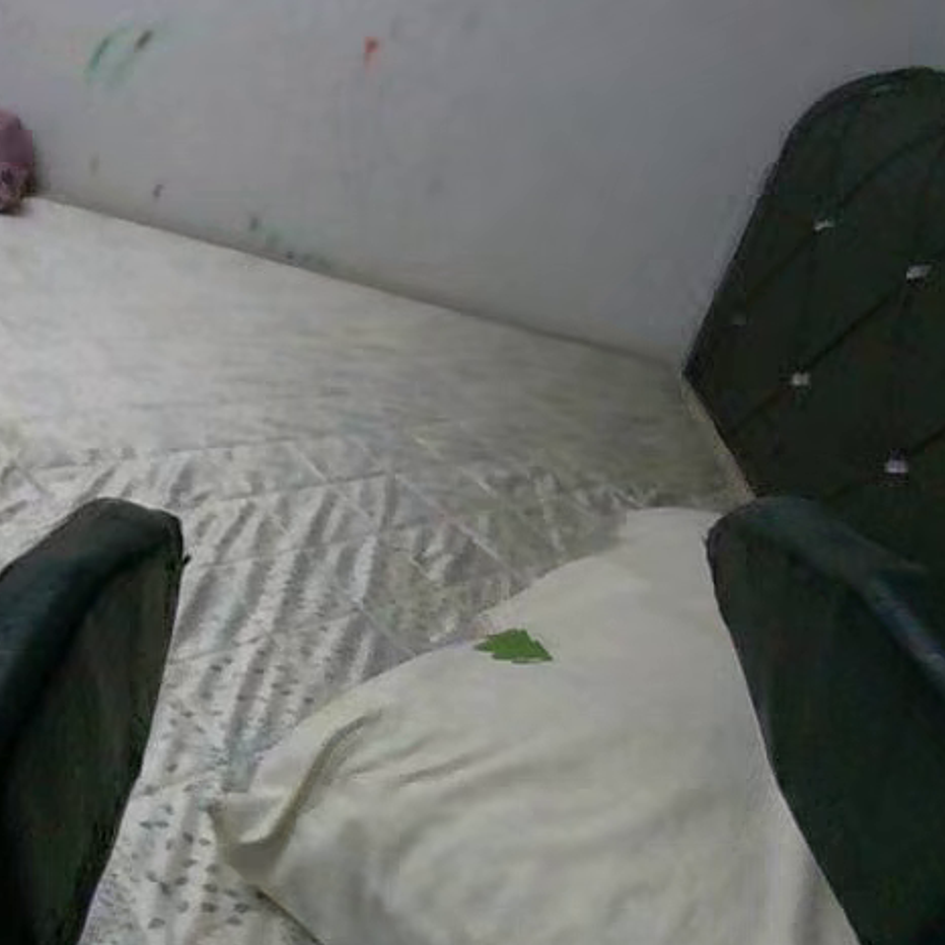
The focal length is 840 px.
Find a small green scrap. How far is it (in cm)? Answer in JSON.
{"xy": [507, 647], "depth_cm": 52.4}
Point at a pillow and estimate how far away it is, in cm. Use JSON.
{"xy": [544, 800], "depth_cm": 42.1}
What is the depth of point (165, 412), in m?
0.939
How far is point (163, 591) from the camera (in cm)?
9.5
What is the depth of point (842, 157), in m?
1.113
